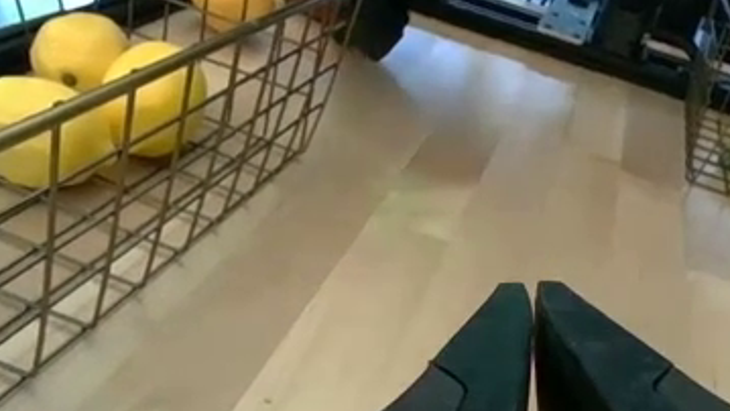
<question>Distance between the surface at x=698, y=228 and the surface at x=318, y=165 please</question>
<answer>Around 25.9cm.</answer>
<question>need distance the surface at x=387, y=395 to the surface at x=234, y=218</question>
<answer>Around 13.3cm.</answer>
<question>Depth-wise, which is further back, the surface at x=387, y=395 or the surface at x=582, y=3?</question>
<answer>The surface at x=582, y=3.</answer>
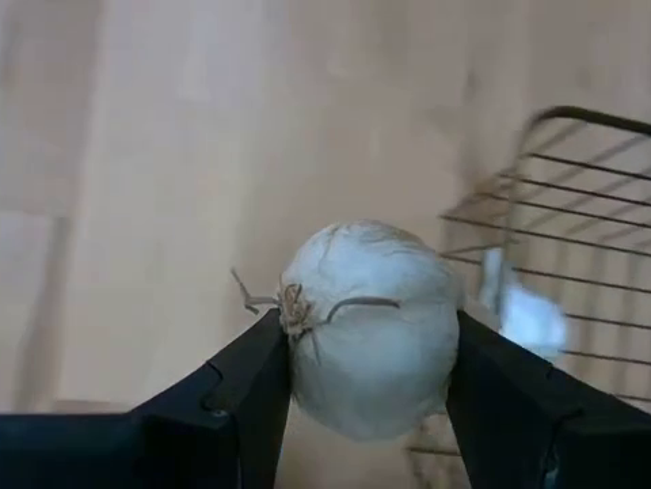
<question>Distance between the surface at x=357, y=390 and the surface at x=402, y=165 please</question>
<answer>Around 22.0cm.</answer>
<question>need distance the surface at x=483, y=74 to the surface at x=613, y=376</question>
<answer>Around 23.5cm.</answer>
<question>Depth-wise, which is further back, the surface at x=347, y=156 or the surface at x=357, y=390?</question>
<answer>The surface at x=347, y=156.</answer>
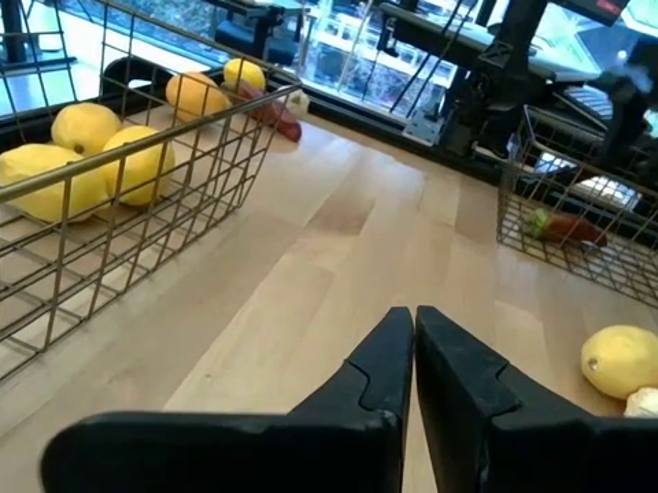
<question>Distance between the surface at x=267, y=23 and the surface at x=295, y=212 please</question>
<answer>Around 231.9cm.</answer>
<question>need distance the surface at x=411, y=337 to the surface at x=522, y=282</question>
<answer>Around 39.7cm.</answer>
<question>Depth-wise, which is further back, the surface at x=267, y=23 or the surface at x=244, y=247?</question>
<answer>The surface at x=267, y=23.</answer>
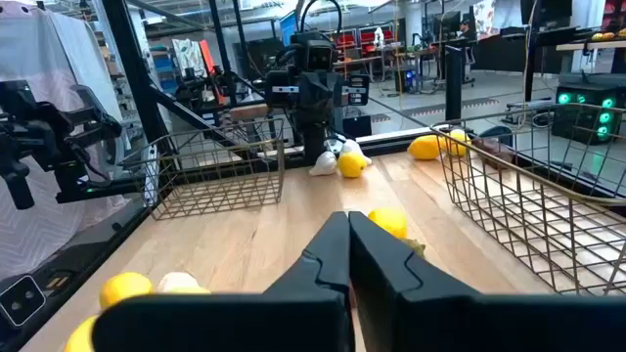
<question>Distance between the surface at x=489, y=190 and the surface at x=26, y=304 please</question>
<answer>Around 64.7cm.</answer>
<question>need distance the surface at x=539, y=39 to the surface at x=412, y=152</question>
<answer>Around 310.0cm.</answer>
<question>Depth-wise, which is further back, the surface at x=489, y=190 or the surface at x=26, y=304?</question>
<answer>The surface at x=489, y=190.</answer>
